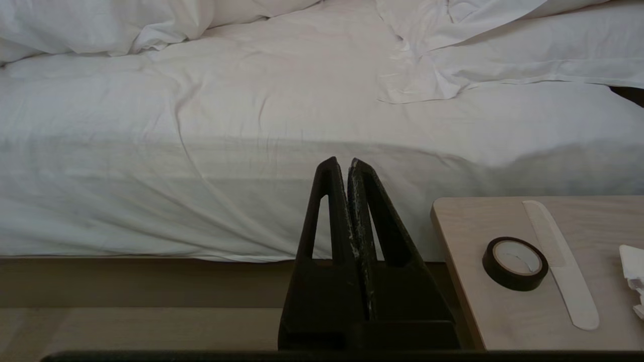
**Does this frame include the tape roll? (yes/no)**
Yes.

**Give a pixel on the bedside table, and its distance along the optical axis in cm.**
503,302, 30.8 centimetres

